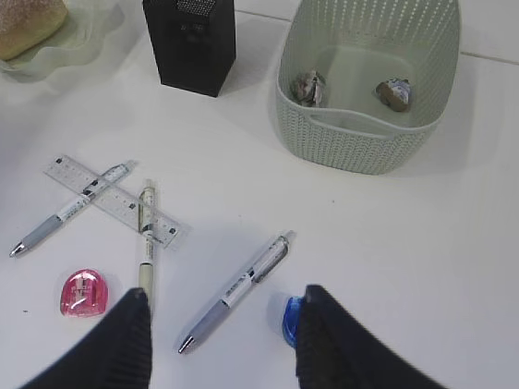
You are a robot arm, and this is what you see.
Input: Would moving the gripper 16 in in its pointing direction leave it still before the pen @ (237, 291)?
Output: No.
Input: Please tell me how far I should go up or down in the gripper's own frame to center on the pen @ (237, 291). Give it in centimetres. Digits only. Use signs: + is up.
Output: -16.2
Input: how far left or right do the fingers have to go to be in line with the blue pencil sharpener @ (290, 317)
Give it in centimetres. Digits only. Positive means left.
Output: -6.1
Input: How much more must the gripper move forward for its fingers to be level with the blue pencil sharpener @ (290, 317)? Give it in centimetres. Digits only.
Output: 20.3
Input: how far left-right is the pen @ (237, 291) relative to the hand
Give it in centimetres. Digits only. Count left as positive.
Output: -1.9
